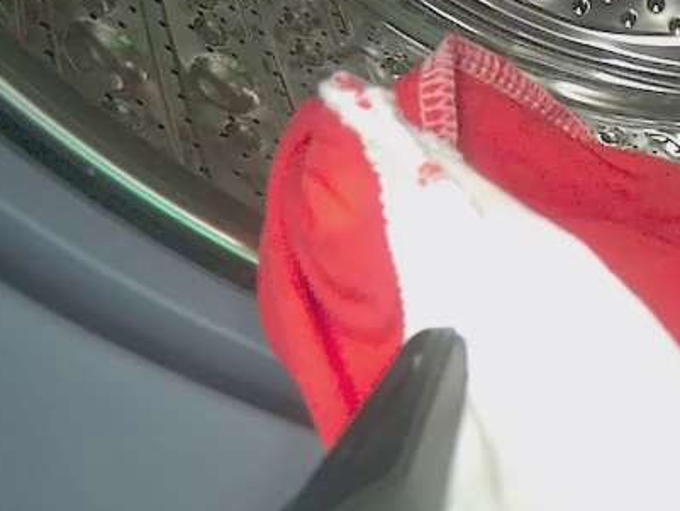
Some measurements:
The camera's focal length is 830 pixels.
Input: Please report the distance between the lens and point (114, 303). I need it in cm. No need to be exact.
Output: 16
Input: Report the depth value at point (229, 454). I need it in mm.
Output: 153
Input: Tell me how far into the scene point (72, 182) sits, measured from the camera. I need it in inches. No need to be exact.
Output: 7
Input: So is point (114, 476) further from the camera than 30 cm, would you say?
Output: No
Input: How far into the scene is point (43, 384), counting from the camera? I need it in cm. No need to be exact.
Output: 15
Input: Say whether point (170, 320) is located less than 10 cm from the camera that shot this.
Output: No
